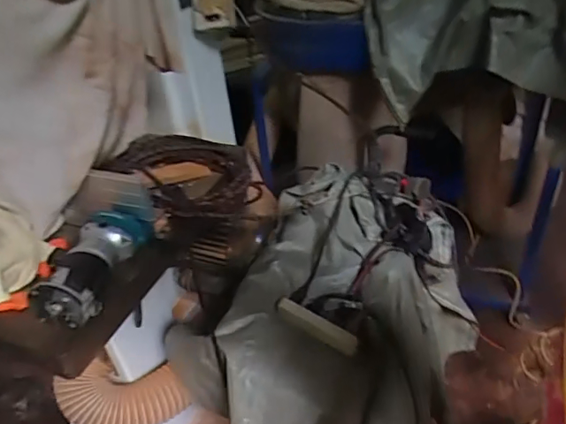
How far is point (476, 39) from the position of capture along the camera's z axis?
1230mm

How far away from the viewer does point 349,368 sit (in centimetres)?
88.1

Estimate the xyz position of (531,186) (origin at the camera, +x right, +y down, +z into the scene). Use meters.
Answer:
(0.990, -0.101, 2.007)

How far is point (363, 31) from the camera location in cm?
130.3

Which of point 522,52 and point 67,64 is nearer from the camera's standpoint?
point 67,64

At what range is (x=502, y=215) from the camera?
6.318 feet

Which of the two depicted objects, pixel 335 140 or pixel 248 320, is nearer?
pixel 248 320

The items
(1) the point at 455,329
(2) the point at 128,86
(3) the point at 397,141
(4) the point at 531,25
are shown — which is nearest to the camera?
(2) the point at 128,86

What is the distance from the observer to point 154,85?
3.452 feet

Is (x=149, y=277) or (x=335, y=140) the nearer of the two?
(x=149, y=277)

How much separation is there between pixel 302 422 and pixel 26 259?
1.725 feet

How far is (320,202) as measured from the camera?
3.527ft

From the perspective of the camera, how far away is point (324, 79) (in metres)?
1.36

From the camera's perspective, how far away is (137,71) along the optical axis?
95.6 centimetres

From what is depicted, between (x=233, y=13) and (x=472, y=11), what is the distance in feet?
1.79

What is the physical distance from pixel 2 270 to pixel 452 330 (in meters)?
1.17

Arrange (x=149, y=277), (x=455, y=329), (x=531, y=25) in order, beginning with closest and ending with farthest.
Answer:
(x=149, y=277) → (x=531, y=25) → (x=455, y=329)

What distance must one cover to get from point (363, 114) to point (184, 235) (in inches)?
29.24

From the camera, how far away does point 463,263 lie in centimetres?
158.7

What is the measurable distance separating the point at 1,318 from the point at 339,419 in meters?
0.56

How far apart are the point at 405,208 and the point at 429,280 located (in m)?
0.20

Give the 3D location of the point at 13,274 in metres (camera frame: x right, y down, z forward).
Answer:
(-0.431, 0.100, 0.804)

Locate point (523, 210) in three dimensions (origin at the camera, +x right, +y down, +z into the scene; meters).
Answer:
(0.962, -0.005, 2.013)
